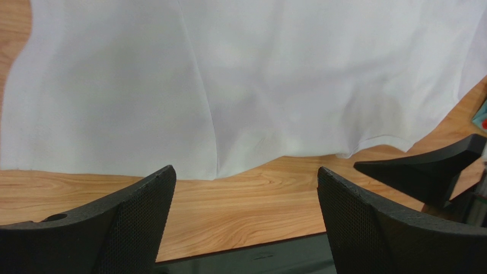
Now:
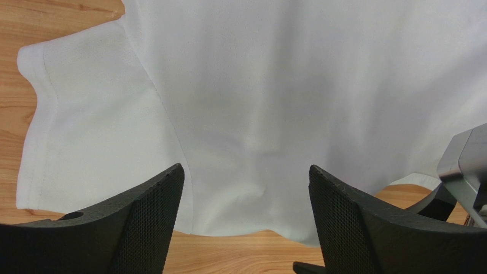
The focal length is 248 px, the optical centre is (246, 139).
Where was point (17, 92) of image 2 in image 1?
out of view
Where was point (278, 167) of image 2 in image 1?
[272, 126]
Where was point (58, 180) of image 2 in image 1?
[26, 137]
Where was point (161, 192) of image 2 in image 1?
on the gripper
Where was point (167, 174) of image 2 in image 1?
on the gripper
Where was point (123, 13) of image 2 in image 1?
out of view
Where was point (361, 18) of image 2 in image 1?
out of view
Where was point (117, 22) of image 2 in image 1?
out of view
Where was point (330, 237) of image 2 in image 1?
on the gripper
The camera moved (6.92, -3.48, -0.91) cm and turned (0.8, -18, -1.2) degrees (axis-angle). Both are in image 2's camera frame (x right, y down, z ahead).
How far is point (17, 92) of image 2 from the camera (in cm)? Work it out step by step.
Same point in image 1: out of view, so can't triangulate
Depth by eye ≈ 17.5 cm
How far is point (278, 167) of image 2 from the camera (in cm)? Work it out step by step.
Same point in image 1: (272, 126)
Lens distortion: small
Corrected for the turn = (272, 126) rotated by (-0.8, 18, 1.2) degrees = (357, 130)
Disparity in x = 357 - 278 = 79 px
Pixels from centre = 357 - 246 = 111 px
Depth = (focal length · move right - pixels from centre · move ahead) / disparity = (248 · 6.92 - 111 · (-0.91)) / 79 = (1716.16 - (-101.01)) / 79 = 1817.17 / 79 = 23.0 cm
